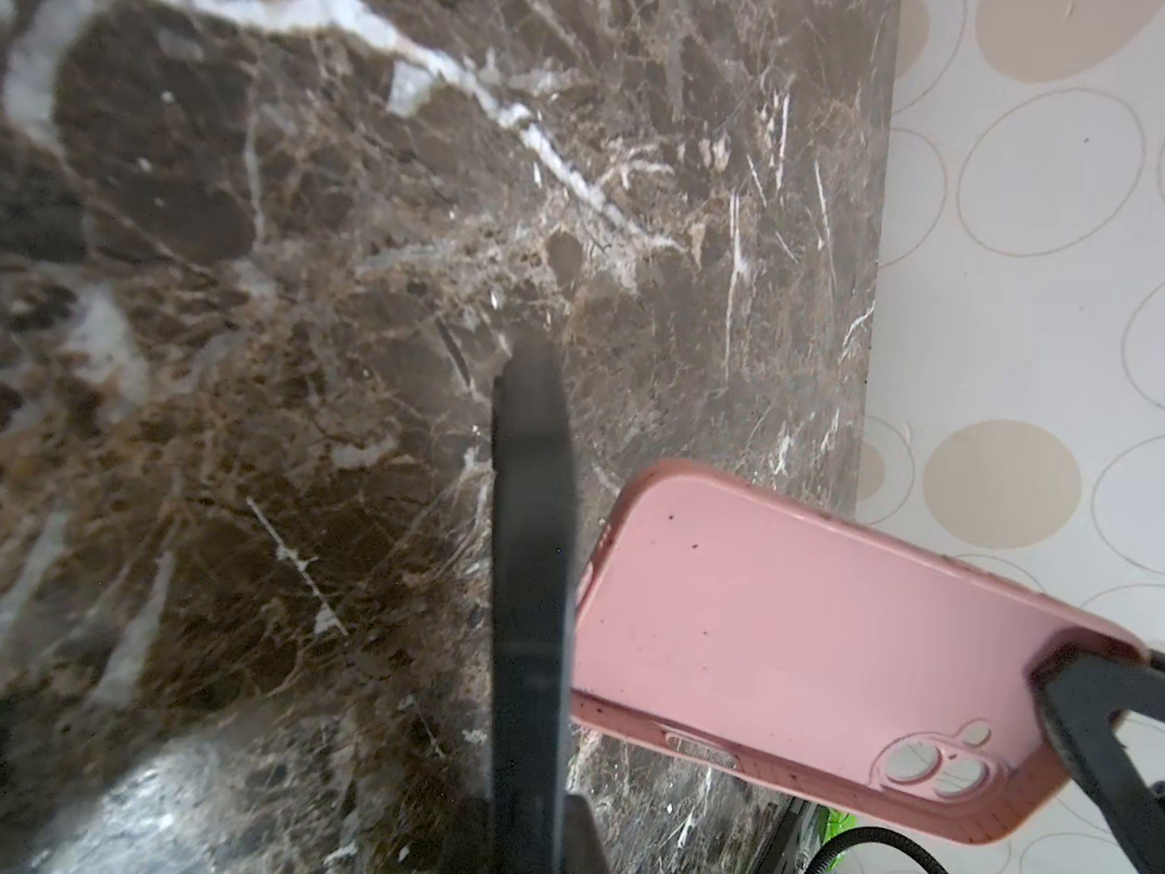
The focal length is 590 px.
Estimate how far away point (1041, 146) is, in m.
0.437
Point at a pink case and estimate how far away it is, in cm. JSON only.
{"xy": [790, 650], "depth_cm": 15.9}
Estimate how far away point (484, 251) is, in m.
0.139
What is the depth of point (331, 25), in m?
0.104
